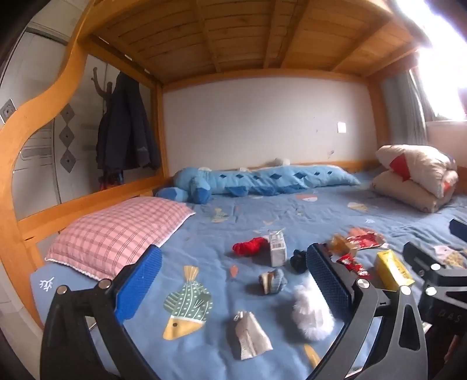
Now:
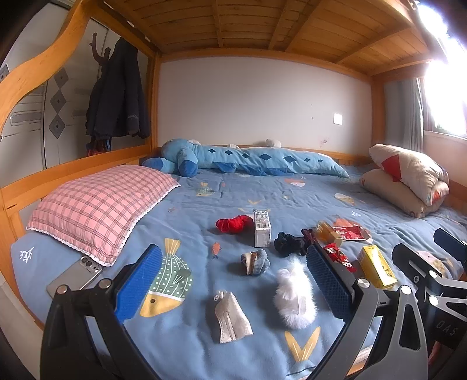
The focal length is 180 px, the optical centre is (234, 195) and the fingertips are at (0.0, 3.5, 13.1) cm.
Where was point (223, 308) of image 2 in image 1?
[243, 327]
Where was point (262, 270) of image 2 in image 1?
[279, 288]
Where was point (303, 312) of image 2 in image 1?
[321, 325]
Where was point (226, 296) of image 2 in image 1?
[245, 315]
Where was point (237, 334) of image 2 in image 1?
[257, 350]
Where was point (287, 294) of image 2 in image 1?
[304, 308]
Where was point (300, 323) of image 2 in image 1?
[319, 335]
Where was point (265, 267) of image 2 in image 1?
[282, 285]
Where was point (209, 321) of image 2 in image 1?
[230, 339]
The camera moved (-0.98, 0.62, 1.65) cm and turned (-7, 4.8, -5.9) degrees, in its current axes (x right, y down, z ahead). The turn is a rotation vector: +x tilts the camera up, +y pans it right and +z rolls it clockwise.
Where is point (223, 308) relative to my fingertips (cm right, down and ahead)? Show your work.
Match in image 1: (243, 327)
Lens distortion: too large to triangulate
Depth ≈ 23.0 cm
Right of the camera ≈ -1.7 cm
Down from the camera ≈ 16.9 cm
From the fingertips = (right, down, depth) − fingertips = (-1.7, 16.9, 23.0) − (0.0, 3.5, 13.1) = (-1.7, 13.4, 9.9) cm
Is that point where the fingertips would close? no
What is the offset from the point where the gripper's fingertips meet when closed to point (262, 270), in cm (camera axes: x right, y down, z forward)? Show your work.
Match in image 1: (279, 288)
Lens distortion: too large to triangulate
Depth ≈ 32.3 cm
Right of the camera ≈ 5.3 cm
Down from the camera ≈ 14.4 cm
From the fingertips = (right, down, depth) − fingertips = (5.3, 14.4, 32.3) − (0.0, 3.5, 13.1) = (5.3, 10.9, 19.2) cm
Is that point where the fingertips would close? no
